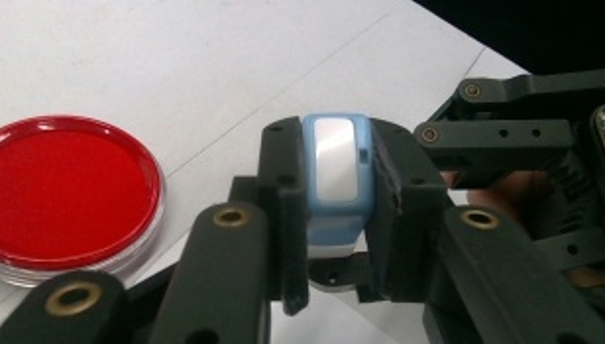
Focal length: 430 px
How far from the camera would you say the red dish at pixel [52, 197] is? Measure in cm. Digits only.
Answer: 16.7
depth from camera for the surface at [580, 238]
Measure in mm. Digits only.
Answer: 121
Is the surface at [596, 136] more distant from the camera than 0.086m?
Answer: Yes
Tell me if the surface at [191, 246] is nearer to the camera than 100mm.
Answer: Yes
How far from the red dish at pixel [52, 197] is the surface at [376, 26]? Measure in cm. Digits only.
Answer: 30.9
